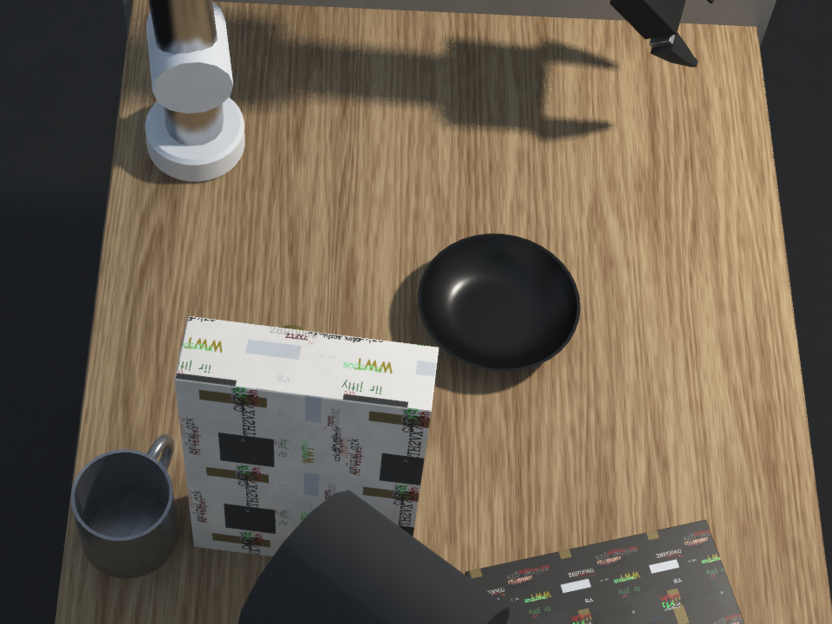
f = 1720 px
(1) Pixel 219,324 from the box at pixel 296,428, distance? A rough figure will do.
Solution: Close to 0.1 metres.
(2) Straight-line distance, the bowl at pixel 498,302 to the mug at pixel 126,509? A rough figure will do.
Solution: 0.4 metres
(3) Depth of the mug at pixel 126,509 from the viewer? A rough figure will do.
Solution: The depth is 1.5 metres.
